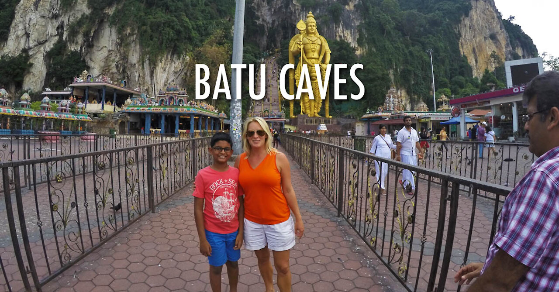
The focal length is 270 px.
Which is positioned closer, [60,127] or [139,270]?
[139,270]

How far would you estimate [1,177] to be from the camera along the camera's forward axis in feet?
23.8

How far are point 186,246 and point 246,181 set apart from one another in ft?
6.31

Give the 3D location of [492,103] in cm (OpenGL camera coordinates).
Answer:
(1778, 354, -2267)

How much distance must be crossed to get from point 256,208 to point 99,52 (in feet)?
159

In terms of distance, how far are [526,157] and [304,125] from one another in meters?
22.3

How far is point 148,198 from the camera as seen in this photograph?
4.89 metres

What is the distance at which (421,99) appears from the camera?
54.2 meters

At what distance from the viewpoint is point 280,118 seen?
31.9 metres

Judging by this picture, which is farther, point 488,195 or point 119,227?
point 488,195

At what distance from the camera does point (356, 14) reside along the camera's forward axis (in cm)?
5400

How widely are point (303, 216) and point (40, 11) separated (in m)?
57.1

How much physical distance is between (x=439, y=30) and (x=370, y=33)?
23282 mm

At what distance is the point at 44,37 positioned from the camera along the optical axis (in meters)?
42.2

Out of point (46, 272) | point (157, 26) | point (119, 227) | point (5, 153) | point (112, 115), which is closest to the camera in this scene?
point (46, 272)

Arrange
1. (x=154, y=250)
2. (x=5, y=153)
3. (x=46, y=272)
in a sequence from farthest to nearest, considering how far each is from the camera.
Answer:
(x=5, y=153) → (x=154, y=250) → (x=46, y=272)

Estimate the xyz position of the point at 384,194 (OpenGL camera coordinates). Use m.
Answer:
(2.27, -1.06, -5.86)

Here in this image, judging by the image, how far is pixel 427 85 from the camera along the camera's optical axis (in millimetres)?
55781

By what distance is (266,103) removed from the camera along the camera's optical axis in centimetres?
3903

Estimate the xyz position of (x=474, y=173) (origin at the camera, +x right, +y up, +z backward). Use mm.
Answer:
(4606, -662, -6426)

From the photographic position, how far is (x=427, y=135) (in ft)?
73.7

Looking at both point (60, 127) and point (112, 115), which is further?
point (112, 115)

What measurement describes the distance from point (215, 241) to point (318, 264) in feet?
4.67
